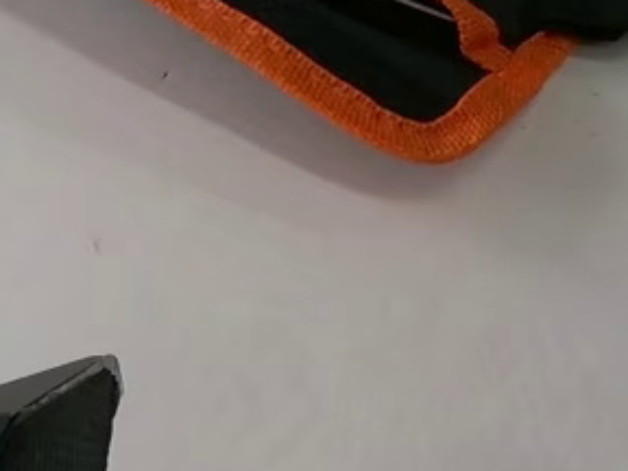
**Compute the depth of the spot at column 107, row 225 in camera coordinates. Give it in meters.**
Looks like 0.170 meters.

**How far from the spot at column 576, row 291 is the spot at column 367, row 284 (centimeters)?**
approx 3.9 centimeters

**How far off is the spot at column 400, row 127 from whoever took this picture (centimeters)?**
About 16.6 centimeters from the camera.

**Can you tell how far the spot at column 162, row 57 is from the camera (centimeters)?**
Depth: 19.8 centimeters.

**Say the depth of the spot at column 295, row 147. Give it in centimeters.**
Close to 18.3 centimeters.

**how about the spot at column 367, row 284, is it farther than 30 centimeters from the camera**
Nope.

